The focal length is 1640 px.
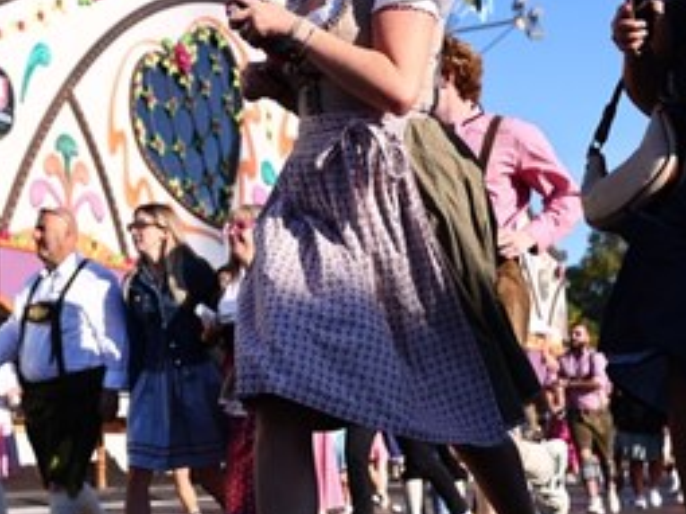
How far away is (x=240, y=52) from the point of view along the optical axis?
30606mm

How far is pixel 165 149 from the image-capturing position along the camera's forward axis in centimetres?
2826

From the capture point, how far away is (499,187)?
6.00 metres

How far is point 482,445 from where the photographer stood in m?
3.68

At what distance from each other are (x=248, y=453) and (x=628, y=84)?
414 centimetres

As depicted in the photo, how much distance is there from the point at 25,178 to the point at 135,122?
378 cm

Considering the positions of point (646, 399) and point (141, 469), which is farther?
point (141, 469)

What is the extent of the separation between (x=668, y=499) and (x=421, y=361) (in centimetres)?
1521

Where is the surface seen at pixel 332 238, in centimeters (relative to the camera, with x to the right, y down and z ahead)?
(-2, -4, 363)

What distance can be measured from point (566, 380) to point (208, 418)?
853 centimetres

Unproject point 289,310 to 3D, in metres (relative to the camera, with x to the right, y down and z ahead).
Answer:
(-0.12, 0.11, 3.51)

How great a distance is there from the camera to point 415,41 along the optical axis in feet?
11.6

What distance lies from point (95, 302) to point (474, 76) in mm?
2374

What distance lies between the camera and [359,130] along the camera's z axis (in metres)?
3.66

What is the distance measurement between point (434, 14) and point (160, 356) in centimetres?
444

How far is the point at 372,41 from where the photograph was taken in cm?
359

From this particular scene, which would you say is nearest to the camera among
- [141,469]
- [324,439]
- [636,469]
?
[141,469]

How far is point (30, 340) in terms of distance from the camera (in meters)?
7.78

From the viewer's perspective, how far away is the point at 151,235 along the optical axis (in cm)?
800

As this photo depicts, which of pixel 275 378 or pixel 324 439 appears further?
pixel 324 439

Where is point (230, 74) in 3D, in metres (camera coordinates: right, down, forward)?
(-2.11, -3.42, 30.52)

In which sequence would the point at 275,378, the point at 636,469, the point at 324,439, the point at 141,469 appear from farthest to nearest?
the point at 636,469
the point at 324,439
the point at 141,469
the point at 275,378

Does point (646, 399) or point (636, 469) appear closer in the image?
point (646, 399)
